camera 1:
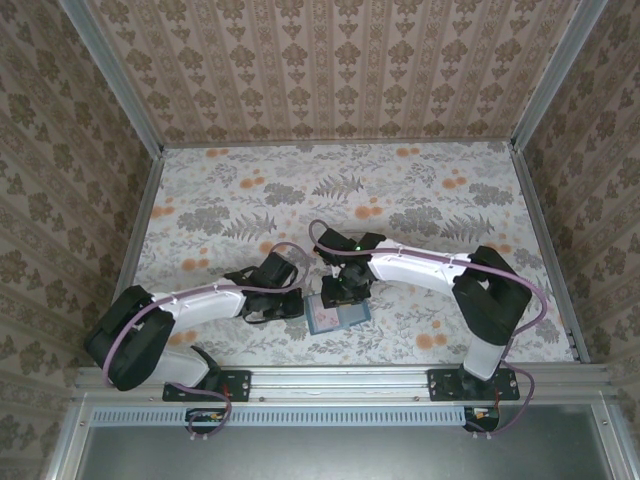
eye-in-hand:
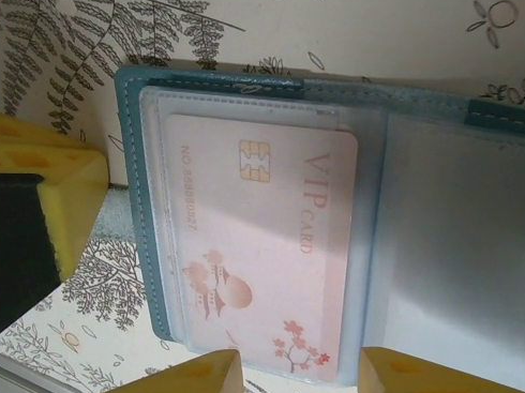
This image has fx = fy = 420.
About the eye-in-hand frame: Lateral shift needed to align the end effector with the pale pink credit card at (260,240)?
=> Left by 1.1 cm
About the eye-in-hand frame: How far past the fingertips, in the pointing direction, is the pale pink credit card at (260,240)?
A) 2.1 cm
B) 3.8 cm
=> B)
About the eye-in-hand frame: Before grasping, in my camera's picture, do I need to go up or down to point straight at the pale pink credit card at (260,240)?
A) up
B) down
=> A)
